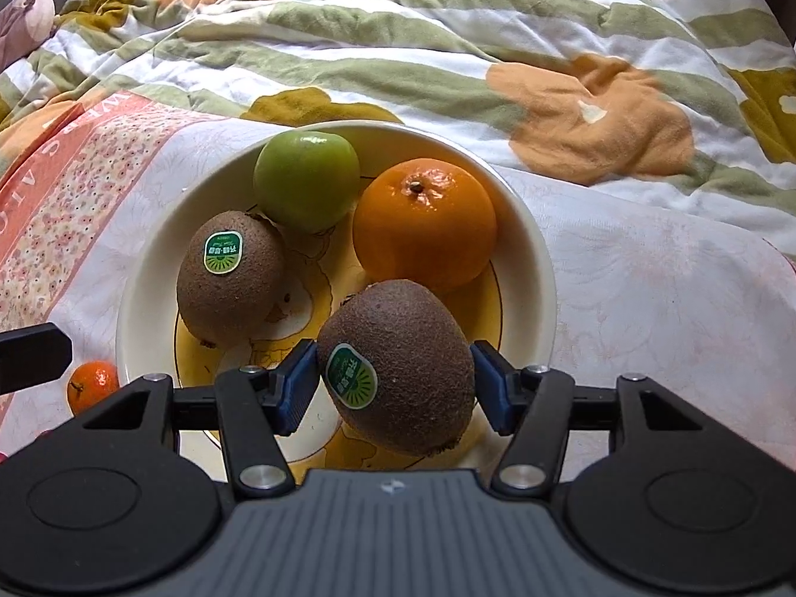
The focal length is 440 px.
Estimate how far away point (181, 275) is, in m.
0.189
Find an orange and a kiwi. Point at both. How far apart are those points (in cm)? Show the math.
Orange: pixel (425, 218), depth ≈ 17.1 cm
Kiwi: pixel (395, 360), depth ≈ 11.8 cm
Gap in the image plane ≈ 4.3 cm
Depth gap = 17.1 - 11.8 = 5.3 cm
Distance = sqrt(gap in the image plane^2 + depth gap^2) = sqrt(4.3^2 + 5.3^2) = 6.8 cm
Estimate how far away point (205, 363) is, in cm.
20.0
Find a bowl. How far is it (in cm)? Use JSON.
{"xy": [507, 309], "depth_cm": 18.9}
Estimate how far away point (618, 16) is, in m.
0.558
